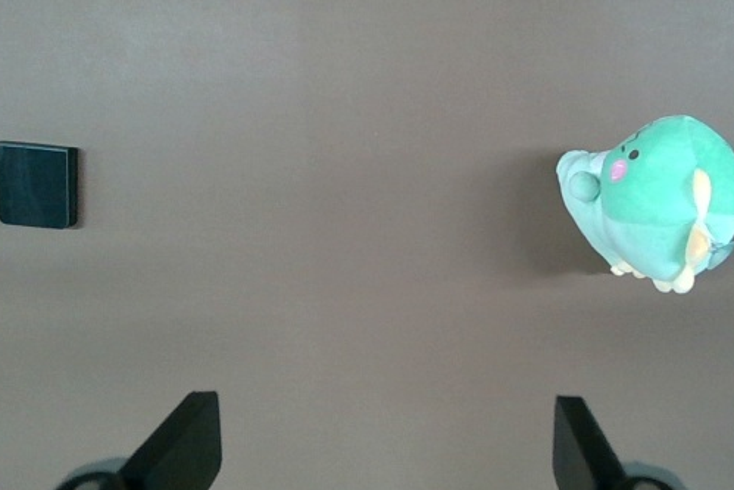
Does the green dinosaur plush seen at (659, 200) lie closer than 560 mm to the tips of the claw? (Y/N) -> Y.
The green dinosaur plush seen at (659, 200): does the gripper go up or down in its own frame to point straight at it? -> Up.
